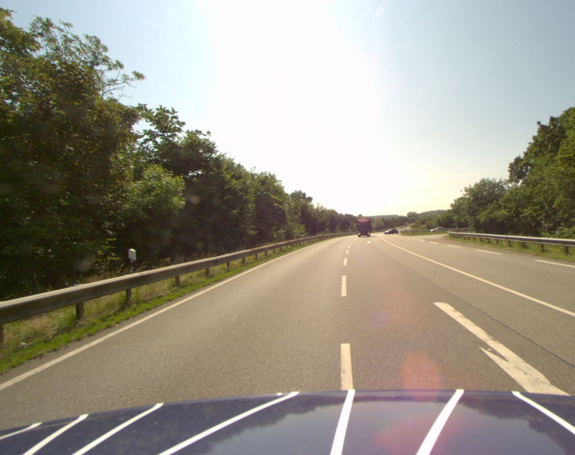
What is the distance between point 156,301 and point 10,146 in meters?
5.84

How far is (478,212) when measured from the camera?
44.2 m

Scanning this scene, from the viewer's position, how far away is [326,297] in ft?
25.0

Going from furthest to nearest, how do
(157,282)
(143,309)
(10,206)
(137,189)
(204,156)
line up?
(204,156) > (137,189) > (10,206) > (157,282) > (143,309)

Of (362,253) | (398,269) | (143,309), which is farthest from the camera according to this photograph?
(362,253)

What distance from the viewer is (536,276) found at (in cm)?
822

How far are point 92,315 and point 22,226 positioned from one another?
518 centimetres

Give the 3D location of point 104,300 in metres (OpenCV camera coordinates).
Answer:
(-3.25, 1.34, 6.70)

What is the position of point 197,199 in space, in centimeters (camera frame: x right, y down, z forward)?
(-490, -161, 1989)

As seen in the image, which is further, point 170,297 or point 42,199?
point 42,199

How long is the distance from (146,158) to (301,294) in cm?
1771

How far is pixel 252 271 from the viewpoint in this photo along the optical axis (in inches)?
511

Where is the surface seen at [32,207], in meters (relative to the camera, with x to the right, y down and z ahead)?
(-6.66, -0.52, 10.23)

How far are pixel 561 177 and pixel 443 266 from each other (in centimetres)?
2134

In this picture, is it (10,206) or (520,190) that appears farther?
(520,190)

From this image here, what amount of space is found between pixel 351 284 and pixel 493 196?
151 ft

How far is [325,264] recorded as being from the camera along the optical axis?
1449cm

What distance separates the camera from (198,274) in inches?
395

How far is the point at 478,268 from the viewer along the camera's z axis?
1061 centimetres

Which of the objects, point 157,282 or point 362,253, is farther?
point 362,253

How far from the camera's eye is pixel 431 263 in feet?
41.3

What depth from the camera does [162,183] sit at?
1544cm

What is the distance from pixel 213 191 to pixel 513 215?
38.6 metres
